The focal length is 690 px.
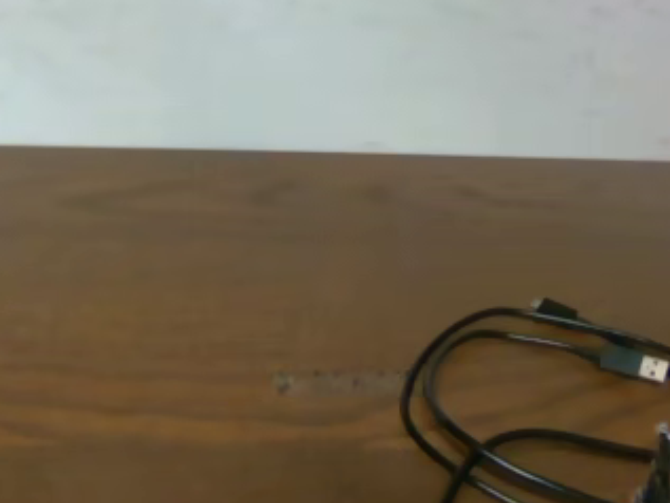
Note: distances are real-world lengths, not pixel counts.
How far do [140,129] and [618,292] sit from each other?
40.3cm

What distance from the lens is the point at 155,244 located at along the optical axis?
46.8 cm

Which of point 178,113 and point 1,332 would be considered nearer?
point 1,332

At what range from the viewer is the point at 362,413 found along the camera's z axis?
1.126 feet

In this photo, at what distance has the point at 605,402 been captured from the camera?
364 millimetres

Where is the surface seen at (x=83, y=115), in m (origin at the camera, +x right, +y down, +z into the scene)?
(-0.219, -0.118, 0.585)

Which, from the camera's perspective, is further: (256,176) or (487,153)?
(487,153)

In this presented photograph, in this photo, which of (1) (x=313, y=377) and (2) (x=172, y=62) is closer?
(1) (x=313, y=377)

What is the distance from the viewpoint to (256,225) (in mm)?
501

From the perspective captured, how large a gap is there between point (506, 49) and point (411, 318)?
28.6cm

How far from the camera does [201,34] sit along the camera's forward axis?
1.839ft

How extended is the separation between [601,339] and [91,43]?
445 millimetres

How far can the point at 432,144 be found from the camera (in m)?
0.63

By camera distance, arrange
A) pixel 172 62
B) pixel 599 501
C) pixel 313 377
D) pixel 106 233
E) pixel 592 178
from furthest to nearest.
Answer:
1. pixel 592 178
2. pixel 172 62
3. pixel 106 233
4. pixel 313 377
5. pixel 599 501

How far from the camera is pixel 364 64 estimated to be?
0.58 m

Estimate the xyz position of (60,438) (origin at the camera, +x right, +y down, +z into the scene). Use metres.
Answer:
(-0.130, 0.088, 0.313)

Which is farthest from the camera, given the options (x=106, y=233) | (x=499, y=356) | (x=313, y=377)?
(x=106, y=233)

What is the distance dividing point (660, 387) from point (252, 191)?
317 mm

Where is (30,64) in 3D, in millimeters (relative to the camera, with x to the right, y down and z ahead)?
(-255, -156, 559)

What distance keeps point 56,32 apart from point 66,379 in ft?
1.08

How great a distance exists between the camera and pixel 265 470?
0.31m

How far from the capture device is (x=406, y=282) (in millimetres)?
450

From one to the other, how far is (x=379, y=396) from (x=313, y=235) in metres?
0.17
